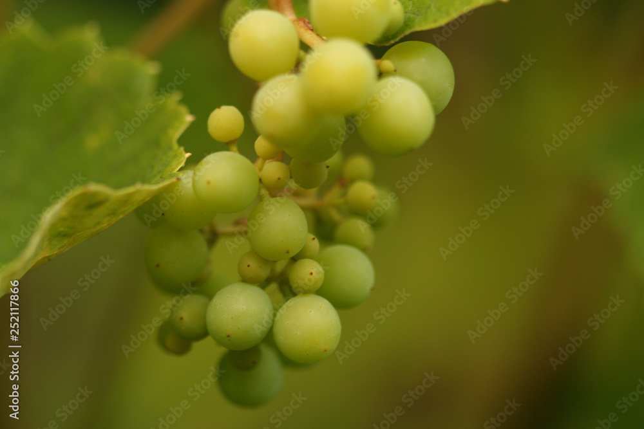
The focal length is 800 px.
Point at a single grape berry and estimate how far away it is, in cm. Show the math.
Location: (424, 70)
Edge pixels: (398, 44), (451, 96)
Span in the image = √((451 - 398)² + (96 - 44)²) = 74 px
Actual span ≈ 1.4 cm
Depth = focal length · actual span / span in the image = 800 · 1.4 / 74 = 15.1 cm
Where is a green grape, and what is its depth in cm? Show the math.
Location: (397, 117)
Edge pixels: (384, 154), (409, 80)
Span in the image = √((409 - 384)² + (154 - 80)²) = 78 px
Actual span ≈ 1.3 cm
Depth = focal length · actual span / span in the image = 800 · 1.3 / 78 = 13.3 cm
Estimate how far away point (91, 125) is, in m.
0.15
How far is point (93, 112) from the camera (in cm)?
15.3
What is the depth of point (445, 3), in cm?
14.8
